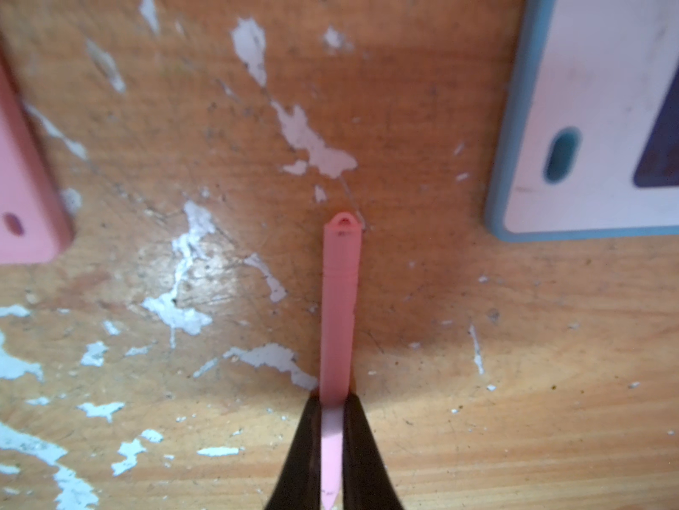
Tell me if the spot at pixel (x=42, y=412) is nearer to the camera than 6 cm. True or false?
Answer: False
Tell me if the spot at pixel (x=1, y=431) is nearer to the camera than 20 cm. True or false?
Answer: True
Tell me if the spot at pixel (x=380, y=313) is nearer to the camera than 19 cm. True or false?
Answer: True
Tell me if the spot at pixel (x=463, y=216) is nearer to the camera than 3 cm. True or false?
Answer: False
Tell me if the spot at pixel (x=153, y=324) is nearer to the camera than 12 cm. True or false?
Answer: True
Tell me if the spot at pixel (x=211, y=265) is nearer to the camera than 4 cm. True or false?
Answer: False
